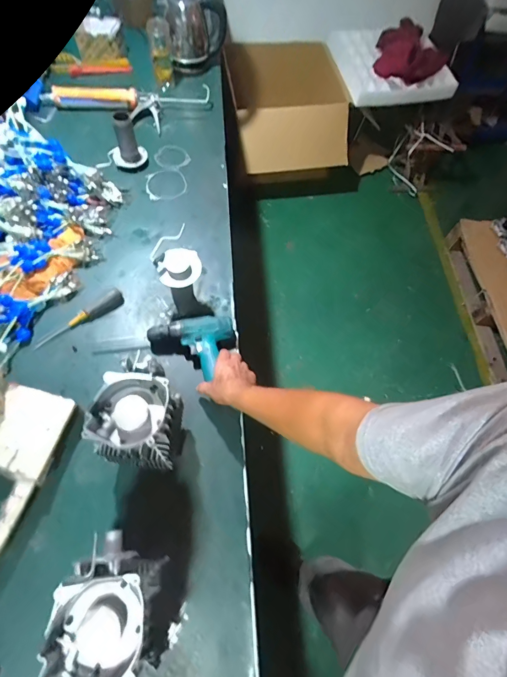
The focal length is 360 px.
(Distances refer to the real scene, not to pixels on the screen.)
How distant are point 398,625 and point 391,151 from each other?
2455 millimetres

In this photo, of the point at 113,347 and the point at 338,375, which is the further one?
the point at 338,375

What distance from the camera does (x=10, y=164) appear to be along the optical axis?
0.90 meters

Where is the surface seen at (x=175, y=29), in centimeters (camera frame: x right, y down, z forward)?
(-26.9, -106.7, 124.2)

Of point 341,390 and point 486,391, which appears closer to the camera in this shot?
point 486,391

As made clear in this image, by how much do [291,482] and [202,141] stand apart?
1245mm

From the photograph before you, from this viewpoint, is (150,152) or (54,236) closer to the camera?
(54,236)

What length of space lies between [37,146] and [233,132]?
1.09 meters

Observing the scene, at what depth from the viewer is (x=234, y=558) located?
639 mm

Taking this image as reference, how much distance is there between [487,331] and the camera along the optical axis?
1.66 metres

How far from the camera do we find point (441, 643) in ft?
0.70

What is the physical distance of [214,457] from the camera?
0.72 metres

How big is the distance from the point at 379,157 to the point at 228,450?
2204 millimetres

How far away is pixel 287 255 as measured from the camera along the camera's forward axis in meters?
1.95

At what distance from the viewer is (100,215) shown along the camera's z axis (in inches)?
36.96

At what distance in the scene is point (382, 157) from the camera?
2244 millimetres

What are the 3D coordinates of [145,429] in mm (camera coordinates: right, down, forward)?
(-169, 143, 563)

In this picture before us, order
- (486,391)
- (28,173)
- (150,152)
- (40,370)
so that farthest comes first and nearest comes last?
(150,152)
(28,173)
(40,370)
(486,391)

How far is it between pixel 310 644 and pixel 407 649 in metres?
1.16

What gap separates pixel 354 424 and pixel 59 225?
876 mm

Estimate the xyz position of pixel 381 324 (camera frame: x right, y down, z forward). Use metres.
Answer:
(0.613, -0.064, 1.719)

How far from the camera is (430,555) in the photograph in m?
0.26

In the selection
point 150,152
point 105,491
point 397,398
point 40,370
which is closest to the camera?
point 105,491
